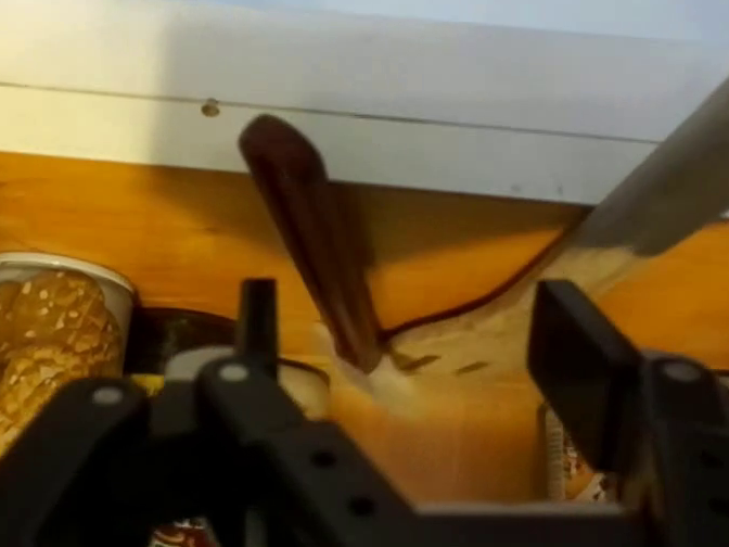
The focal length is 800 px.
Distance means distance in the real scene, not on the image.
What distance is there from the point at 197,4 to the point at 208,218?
0.183 feet

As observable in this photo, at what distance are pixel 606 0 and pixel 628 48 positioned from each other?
402 mm

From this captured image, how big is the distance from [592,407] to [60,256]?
17.0 centimetres

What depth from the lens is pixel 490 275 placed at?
24.4 centimetres

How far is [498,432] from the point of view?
43.7cm

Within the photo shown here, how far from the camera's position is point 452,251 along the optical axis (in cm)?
22.6

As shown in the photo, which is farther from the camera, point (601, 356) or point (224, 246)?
point (224, 246)

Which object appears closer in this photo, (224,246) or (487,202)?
(487,202)

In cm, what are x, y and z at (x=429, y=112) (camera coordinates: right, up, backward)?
(1.5, 3.9, -19.3)

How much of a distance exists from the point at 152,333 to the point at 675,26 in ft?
1.462

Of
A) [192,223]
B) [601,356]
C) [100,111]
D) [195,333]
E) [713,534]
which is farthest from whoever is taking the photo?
[195,333]

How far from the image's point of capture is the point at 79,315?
245 millimetres

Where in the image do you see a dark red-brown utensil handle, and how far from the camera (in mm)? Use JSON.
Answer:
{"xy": [317, 251], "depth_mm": 200}

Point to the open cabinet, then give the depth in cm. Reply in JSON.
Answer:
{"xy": [46, 186], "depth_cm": 19.5}

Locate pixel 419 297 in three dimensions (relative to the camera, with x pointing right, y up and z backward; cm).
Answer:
(1.7, -0.8, -26.8)

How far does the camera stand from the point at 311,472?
3.69 inches

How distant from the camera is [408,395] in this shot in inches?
16.18

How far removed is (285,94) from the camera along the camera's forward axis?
18.9 centimetres

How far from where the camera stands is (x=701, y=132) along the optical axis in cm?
16.1
